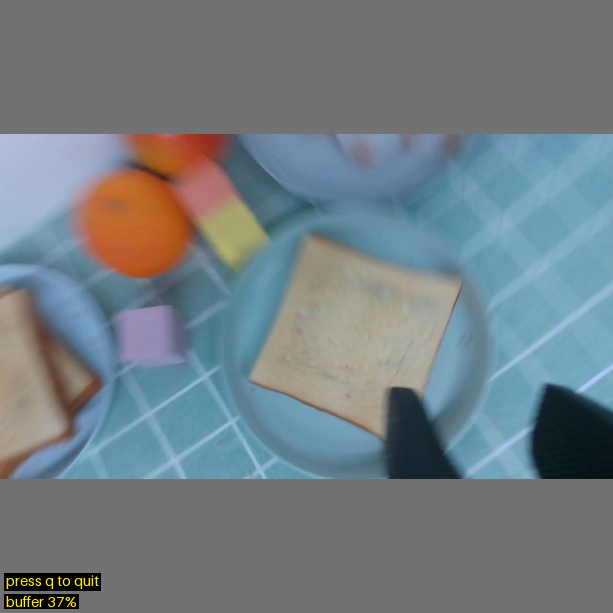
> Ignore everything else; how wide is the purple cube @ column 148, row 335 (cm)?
around 4.9 centimeters
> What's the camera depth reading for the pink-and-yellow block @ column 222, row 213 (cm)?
around 30.3 centimeters
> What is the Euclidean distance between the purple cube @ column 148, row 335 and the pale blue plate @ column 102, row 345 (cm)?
around 6.0 centimeters
